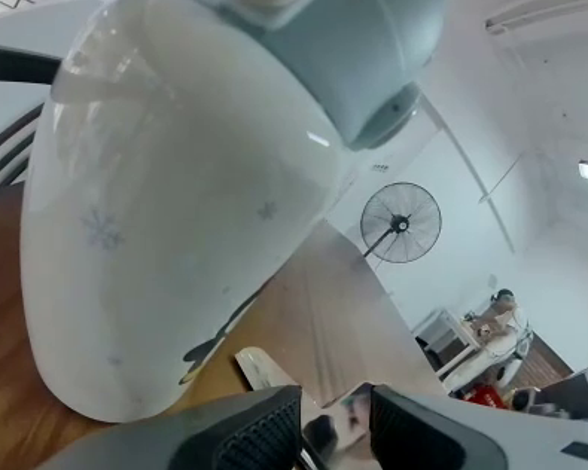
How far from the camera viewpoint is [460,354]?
193.7cm

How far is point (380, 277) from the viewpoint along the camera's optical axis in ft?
8.418

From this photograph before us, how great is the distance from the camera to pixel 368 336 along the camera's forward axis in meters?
0.309

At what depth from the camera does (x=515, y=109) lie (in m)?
1.786

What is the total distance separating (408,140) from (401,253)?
145.1 centimetres

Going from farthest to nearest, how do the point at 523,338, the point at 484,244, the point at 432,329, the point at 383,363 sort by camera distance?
the point at 432,329
the point at 484,244
the point at 523,338
the point at 383,363

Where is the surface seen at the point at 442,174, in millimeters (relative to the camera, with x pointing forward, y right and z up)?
(2139, 1600, 726)

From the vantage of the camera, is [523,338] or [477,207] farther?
[477,207]

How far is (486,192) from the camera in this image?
7.026 feet

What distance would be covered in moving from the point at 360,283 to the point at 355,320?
206mm

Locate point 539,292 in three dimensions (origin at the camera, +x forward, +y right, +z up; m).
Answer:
(1.898, 3.338, -0.657)

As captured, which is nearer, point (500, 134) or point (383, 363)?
point (383, 363)

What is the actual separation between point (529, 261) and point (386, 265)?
7.918 ft

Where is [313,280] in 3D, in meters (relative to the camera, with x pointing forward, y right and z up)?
(0.365, 0.031, -0.075)

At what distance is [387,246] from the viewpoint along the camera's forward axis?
7.149ft

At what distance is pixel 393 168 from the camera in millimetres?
2347

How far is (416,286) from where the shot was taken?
259.7 centimetres

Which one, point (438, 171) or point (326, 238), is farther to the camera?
point (438, 171)

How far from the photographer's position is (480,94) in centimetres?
179.5

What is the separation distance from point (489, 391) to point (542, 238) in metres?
2.515

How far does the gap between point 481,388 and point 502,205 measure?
2.448 m

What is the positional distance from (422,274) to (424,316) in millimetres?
769

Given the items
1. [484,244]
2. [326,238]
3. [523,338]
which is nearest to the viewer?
[326,238]
